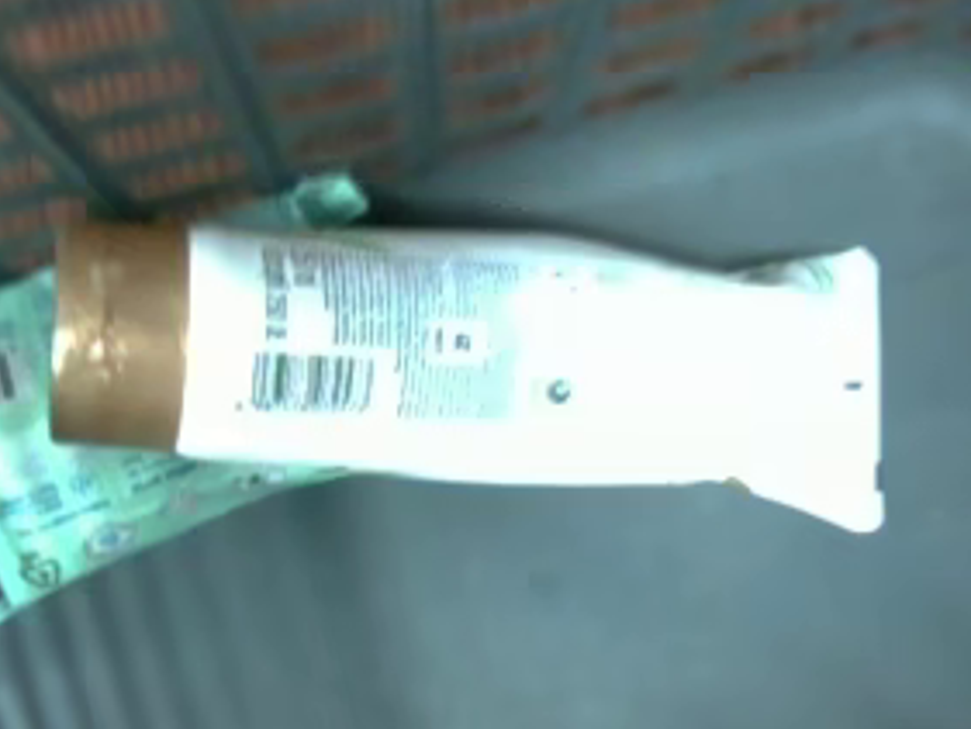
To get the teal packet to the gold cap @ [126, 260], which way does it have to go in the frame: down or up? Up
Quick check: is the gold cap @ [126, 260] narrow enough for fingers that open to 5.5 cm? Yes
